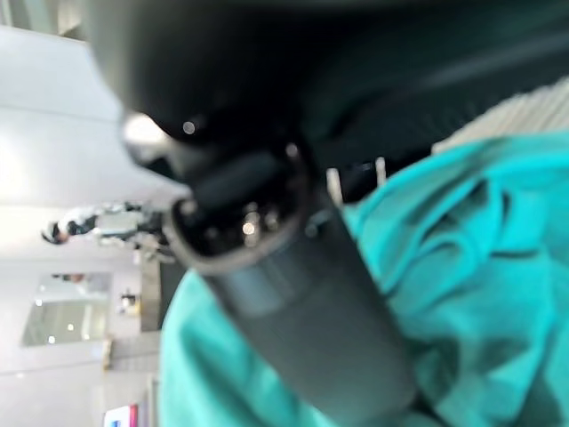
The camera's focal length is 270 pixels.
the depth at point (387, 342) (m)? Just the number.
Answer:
0.083
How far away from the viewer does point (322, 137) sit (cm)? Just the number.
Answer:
6.8
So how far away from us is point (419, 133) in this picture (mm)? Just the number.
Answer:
70
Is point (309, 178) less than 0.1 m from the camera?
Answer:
Yep
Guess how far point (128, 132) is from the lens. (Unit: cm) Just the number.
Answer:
6.8
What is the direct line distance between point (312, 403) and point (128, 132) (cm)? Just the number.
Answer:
10.0
